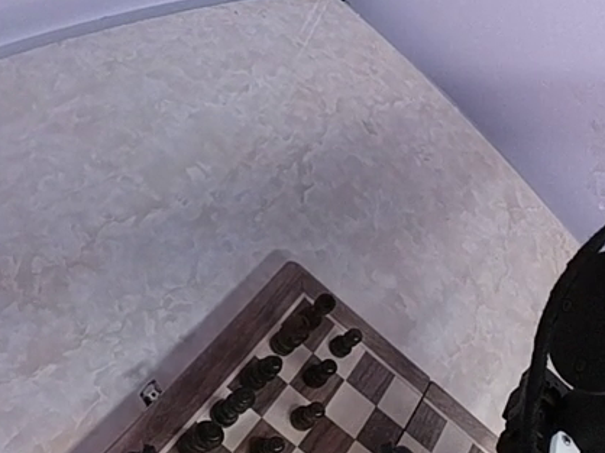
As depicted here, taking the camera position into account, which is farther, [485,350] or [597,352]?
[485,350]

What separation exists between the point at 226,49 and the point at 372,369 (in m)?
0.368

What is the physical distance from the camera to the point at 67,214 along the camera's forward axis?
353mm

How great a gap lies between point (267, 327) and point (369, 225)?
17.0cm

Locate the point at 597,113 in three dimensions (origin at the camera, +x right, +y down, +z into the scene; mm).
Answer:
(396, -148, 597)

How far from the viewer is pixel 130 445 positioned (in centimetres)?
26.6

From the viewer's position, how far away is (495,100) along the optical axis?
693mm

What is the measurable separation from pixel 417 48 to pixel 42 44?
21.20 inches

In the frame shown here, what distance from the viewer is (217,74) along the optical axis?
50.2 centimetres

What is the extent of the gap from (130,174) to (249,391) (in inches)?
7.91

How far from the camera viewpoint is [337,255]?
438mm

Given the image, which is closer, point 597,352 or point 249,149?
point 597,352

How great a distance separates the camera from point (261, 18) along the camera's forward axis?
594 mm

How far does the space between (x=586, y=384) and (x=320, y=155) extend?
36.4 cm

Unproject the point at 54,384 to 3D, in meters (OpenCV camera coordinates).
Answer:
(-0.155, 0.101, 0.286)

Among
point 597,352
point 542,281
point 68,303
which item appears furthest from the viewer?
point 542,281

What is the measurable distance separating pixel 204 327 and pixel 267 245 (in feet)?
0.303

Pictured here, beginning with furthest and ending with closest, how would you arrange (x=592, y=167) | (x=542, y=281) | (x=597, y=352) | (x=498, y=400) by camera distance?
(x=592, y=167)
(x=542, y=281)
(x=498, y=400)
(x=597, y=352)

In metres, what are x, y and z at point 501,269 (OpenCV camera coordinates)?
(0.213, 0.046, 0.520)

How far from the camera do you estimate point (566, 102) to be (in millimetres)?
621

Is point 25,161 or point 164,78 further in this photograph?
point 164,78

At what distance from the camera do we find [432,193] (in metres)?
0.537

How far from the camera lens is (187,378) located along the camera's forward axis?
0.303m
